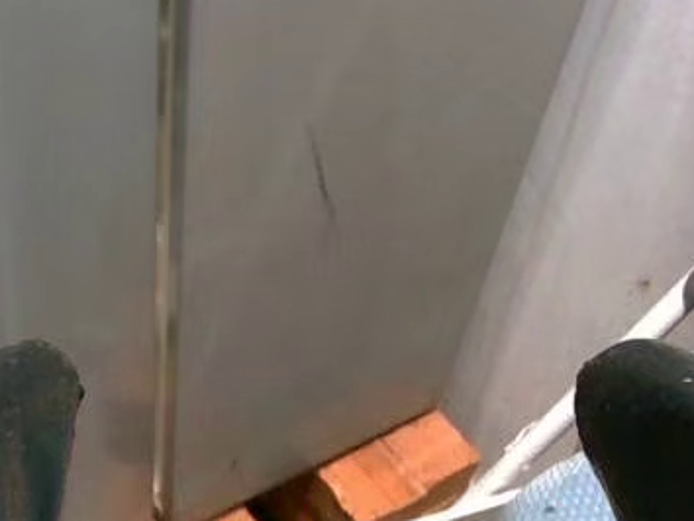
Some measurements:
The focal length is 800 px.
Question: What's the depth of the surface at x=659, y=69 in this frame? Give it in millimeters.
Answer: 726

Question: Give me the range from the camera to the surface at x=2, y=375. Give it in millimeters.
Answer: 82

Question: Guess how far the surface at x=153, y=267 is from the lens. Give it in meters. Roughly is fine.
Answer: 0.54

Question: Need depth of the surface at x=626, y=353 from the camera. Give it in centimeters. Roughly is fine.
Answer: 10

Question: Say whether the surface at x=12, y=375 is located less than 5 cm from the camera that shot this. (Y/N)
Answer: N

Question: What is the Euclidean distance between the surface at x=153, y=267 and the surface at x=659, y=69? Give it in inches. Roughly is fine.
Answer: 19

